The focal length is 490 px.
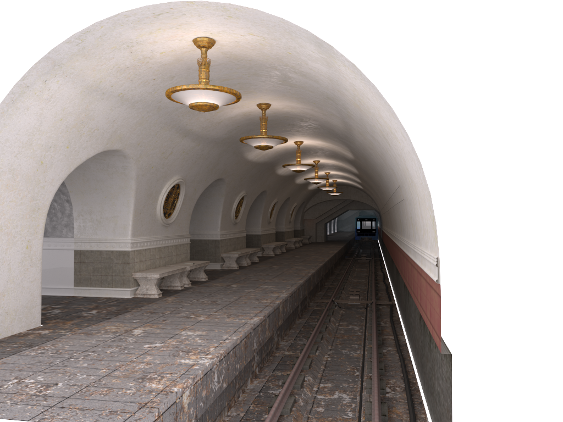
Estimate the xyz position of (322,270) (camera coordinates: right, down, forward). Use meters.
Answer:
(1.49, 2.15, 17.70)

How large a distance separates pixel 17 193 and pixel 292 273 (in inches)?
357

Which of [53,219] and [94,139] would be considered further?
[53,219]

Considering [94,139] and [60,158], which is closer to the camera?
[60,158]

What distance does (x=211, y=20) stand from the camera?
19.1ft

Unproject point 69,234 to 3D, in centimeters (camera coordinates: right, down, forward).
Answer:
(-451, 51, 1036)

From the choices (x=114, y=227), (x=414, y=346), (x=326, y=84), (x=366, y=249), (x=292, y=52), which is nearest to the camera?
(x=292, y=52)

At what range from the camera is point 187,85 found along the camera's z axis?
604 cm

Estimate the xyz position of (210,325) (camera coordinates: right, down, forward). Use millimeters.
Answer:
(-1083, 1744, 7416)

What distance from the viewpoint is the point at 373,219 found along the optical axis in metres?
47.2

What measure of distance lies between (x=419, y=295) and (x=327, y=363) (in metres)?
3.15

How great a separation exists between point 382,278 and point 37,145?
57.8ft

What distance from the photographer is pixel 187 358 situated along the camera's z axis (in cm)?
564

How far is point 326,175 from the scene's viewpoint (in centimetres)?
2567

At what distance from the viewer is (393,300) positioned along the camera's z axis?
16.0 m

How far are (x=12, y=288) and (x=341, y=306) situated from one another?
10.5m

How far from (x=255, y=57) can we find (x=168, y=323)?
167 inches

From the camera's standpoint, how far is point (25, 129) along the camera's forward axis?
20.8 ft

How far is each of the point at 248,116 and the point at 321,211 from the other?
24284 millimetres

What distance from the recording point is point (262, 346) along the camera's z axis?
872cm

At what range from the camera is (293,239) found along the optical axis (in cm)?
2843

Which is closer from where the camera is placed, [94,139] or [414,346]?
[94,139]

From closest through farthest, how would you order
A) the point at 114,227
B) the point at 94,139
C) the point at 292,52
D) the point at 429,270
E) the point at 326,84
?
the point at 429,270 < the point at 292,52 < the point at 326,84 < the point at 94,139 < the point at 114,227
